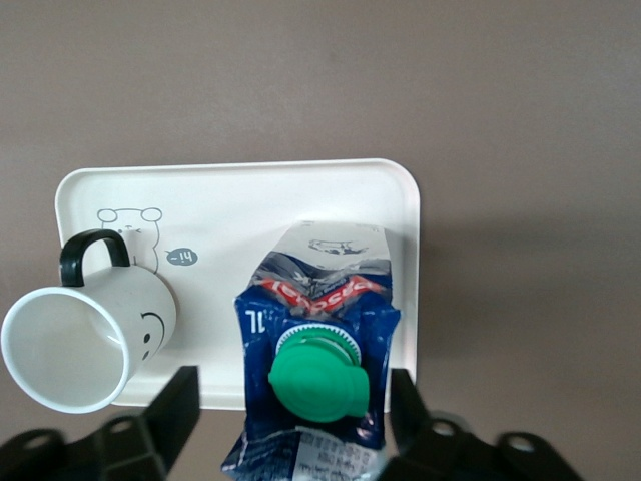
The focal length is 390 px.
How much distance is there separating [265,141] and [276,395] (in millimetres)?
224

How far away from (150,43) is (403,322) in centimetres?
30.9

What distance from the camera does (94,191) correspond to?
335mm

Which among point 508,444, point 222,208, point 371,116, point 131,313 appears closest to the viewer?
point 508,444

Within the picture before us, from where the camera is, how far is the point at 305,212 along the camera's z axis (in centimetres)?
32.0

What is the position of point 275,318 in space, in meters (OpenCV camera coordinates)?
(-0.019, 0.030, 0.153)

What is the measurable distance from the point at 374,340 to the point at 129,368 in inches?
8.24

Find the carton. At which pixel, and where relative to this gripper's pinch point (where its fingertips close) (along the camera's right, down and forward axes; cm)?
[290,411], offset (-0.1, 0.5, -1.7)

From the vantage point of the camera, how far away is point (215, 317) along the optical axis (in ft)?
1.143

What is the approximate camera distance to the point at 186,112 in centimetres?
31.9

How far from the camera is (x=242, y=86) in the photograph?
311 mm

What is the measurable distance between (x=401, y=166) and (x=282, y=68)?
0.399 ft

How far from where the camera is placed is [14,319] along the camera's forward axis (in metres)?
0.265

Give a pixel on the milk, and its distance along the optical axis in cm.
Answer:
(315, 331), 14.9 cm

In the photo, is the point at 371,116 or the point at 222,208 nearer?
the point at 371,116

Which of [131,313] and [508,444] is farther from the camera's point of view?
[131,313]

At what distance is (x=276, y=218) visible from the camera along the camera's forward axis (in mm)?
323

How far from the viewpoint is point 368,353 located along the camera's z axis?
0.154m

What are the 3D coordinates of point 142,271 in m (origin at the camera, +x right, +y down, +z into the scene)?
(-0.156, 0.025, 0.334)
